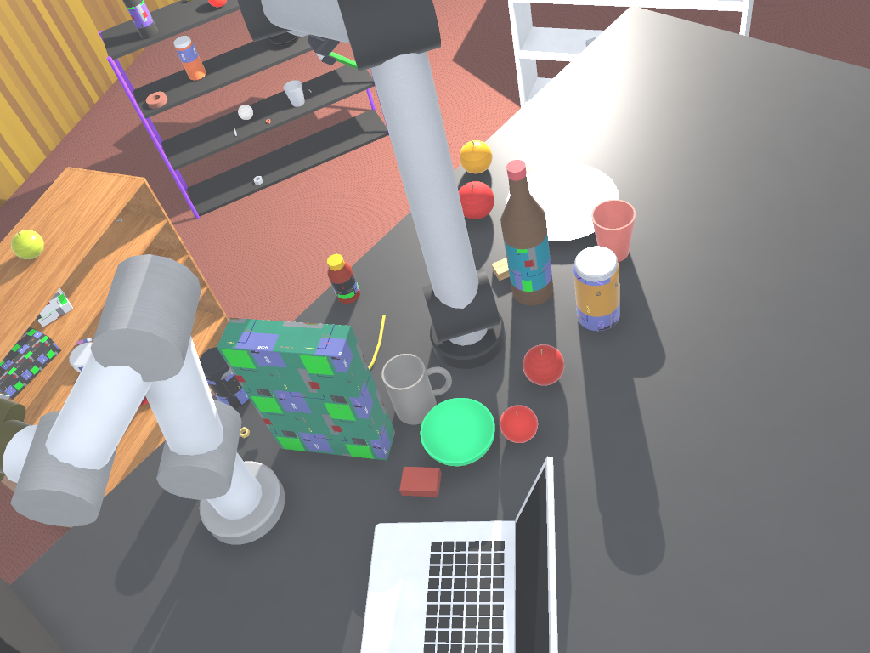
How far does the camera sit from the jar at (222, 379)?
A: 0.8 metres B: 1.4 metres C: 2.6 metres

B

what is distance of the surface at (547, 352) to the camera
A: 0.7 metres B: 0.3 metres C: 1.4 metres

C

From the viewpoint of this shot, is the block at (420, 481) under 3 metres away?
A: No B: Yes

B

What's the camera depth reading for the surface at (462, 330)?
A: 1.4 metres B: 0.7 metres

A

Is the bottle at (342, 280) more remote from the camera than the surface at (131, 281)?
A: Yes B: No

A

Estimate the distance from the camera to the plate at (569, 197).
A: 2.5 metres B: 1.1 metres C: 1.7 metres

C

